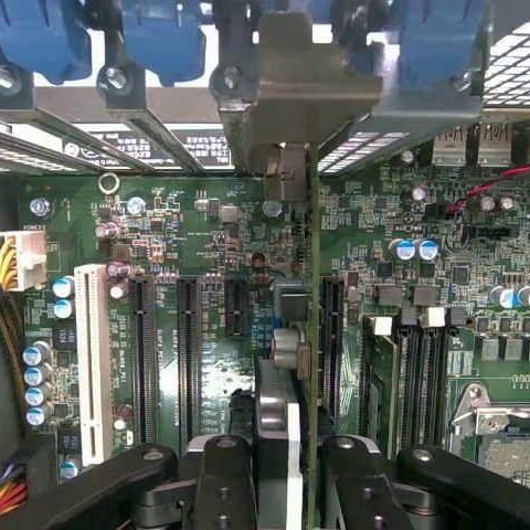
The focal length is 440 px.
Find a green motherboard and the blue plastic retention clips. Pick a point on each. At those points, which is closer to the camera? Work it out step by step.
Green motherboard: at (230, 277), depth ≈ 18.6 cm
Blue plastic retention clips: at (163, 39), depth ≈ 6.5 cm
Compare the depths: 6.5 < 18.6
Closer: blue plastic retention clips
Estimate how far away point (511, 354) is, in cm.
18.7
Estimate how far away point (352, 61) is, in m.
0.07
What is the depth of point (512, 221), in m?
0.19
